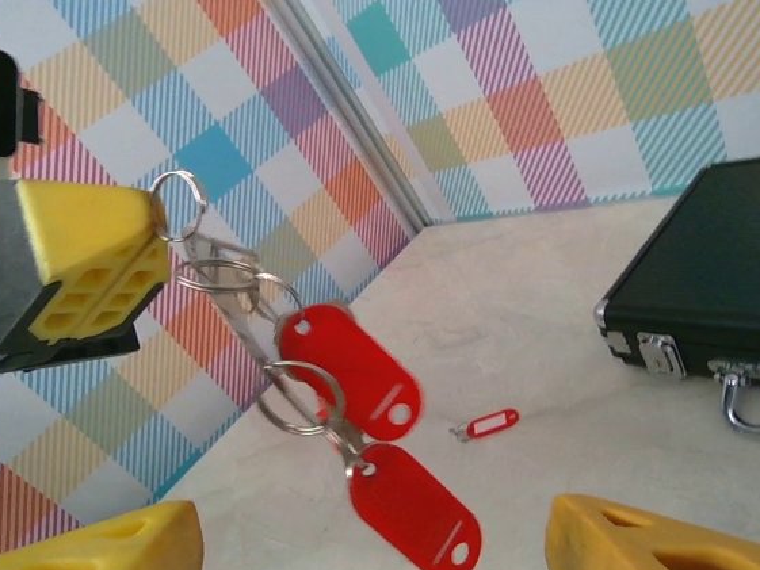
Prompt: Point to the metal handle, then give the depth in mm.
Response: (734, 410), 342 millimetres

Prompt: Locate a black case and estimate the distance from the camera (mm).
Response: (729, 264), 368 millimetres

